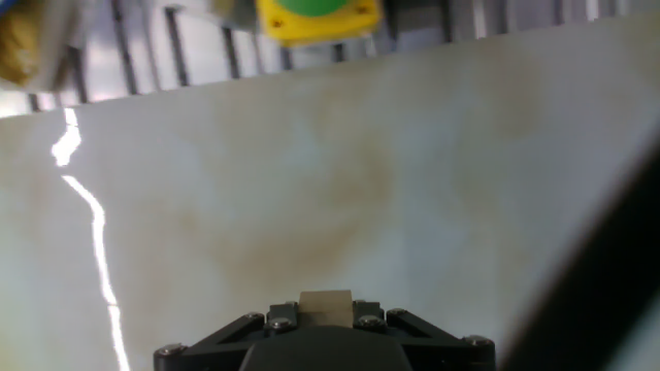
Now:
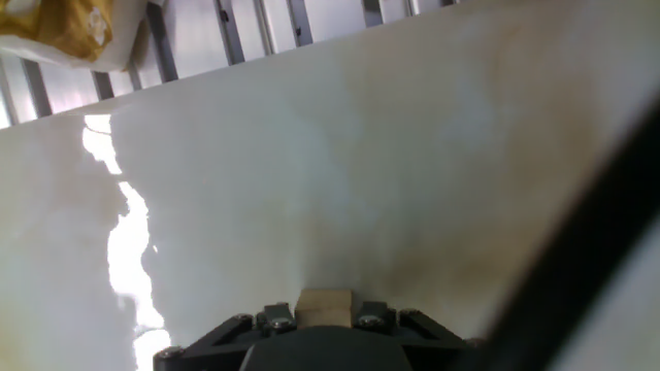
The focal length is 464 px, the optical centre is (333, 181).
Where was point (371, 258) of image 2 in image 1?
[225, 247]
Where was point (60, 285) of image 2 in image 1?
out of view
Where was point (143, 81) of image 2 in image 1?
[63, 101]
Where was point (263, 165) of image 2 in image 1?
[149, 171]
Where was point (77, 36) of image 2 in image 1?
[10, 66]
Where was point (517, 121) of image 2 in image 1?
[333, 156]
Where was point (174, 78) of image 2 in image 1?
[87, 101]
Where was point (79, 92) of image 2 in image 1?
[13, 106]
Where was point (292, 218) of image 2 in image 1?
[168, 213]
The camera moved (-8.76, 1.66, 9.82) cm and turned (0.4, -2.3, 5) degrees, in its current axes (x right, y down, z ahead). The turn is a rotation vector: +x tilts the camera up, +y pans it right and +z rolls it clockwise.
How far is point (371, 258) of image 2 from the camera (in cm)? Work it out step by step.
Same point in image 1: (225, 247)
Lens distortion: small
Without the rotation = (225, 247) rotated by (-0.4, 2.3, -5) degrees = (251, 258)
Disparity in x = 251 - 371 = -120 px
Pixels from centre = 251 - 333 = -82 px
Depth = (focal length * move right - pixels from centre * move ahead) / disparity = (464 * (-8.76) - (-82) * 9.82) / (-120) = (-4064.64 - (-805.24)) / (-120) = -3259.4 / (-120) = 27.2 cm
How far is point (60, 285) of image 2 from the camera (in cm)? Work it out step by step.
Same point in image 1: out of view, so can't triangulate
Depth ≈ 28.7 cm
